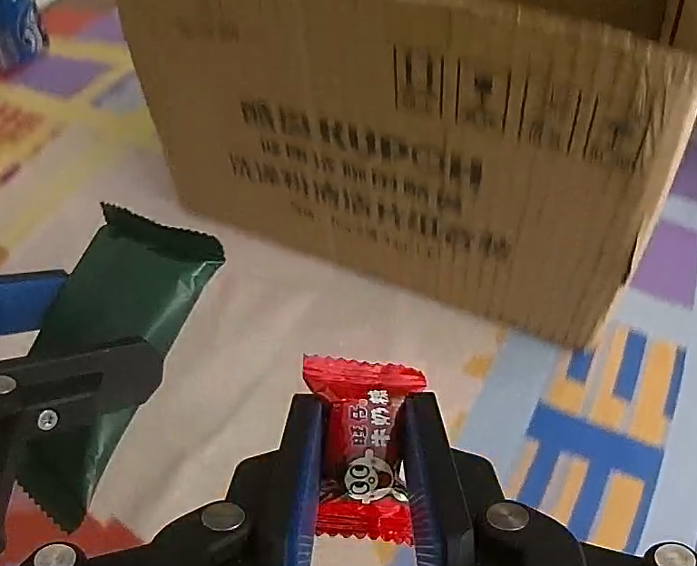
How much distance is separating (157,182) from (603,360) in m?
0.27

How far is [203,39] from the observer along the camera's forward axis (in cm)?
19.8

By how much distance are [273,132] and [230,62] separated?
0.114ft

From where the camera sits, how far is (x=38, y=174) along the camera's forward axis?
35.2cm

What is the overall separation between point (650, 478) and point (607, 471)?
0.064 ft

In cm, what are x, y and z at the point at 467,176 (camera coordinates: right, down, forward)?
(4.1, -3.7, 18.8)

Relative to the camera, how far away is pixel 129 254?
15.2 centimetres

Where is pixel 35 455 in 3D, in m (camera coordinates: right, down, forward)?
(-0.084, 0.047, 0.128)

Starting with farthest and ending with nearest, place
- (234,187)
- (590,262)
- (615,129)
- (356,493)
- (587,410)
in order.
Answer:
(234,187)
(587,410)
(590,262)
(615,129)
(356,493)

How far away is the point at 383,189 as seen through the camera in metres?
0.21

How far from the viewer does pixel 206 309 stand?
0.27 meters

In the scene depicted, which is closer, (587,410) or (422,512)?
(422,512)

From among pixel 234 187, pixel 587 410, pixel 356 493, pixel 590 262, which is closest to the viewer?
pixel 356 493

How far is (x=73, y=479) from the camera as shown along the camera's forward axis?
0.13 meters

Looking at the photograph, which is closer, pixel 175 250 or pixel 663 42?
pixel 175 250

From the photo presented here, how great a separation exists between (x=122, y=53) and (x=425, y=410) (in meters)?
0.48

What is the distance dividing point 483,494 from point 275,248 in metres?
0.22

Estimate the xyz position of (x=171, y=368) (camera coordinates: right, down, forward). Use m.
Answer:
(-0.082, 0.040, 0.247)

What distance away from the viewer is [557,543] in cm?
7.0

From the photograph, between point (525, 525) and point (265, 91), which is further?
point (265, 91)

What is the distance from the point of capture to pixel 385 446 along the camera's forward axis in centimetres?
11.4

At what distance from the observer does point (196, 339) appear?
0.840 ft

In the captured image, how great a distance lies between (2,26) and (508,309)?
529mm
